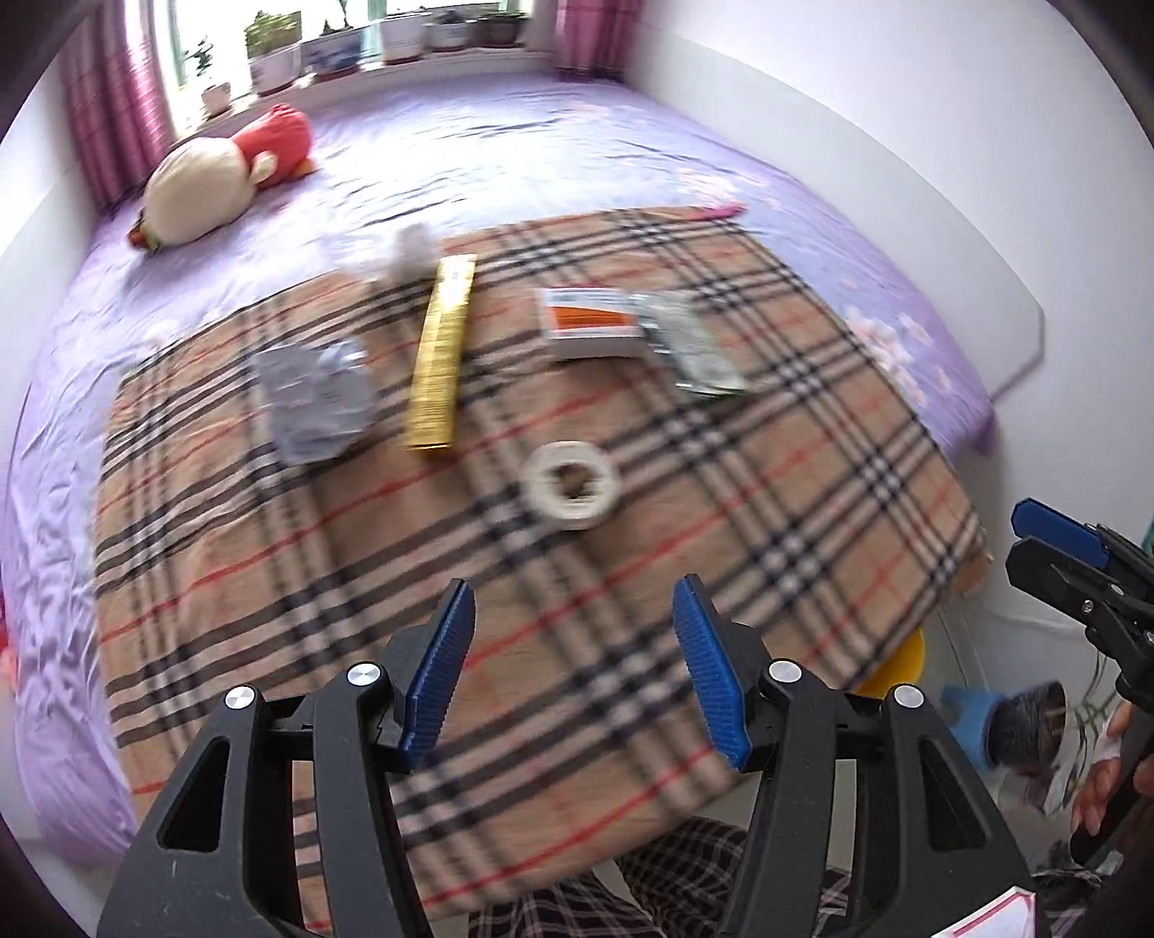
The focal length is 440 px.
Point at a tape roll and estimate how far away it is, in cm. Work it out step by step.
Position in the image: (570, 483)
Endpoints: (521, 485), (619, 485)
Size in the image = 619 - 521 = 98 px
Physical size ≈ 4.4 cm
Depth = focal length · physical size / size in the image = 440 · 4.4 / 98 = 19.8 cm
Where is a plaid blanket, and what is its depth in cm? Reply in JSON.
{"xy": [827, 525], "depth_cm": 21.5}
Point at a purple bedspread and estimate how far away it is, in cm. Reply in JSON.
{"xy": [459, 157], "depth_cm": 86.9}
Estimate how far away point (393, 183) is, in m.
0.784
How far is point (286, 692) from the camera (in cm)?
14.5
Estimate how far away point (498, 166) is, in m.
0.856
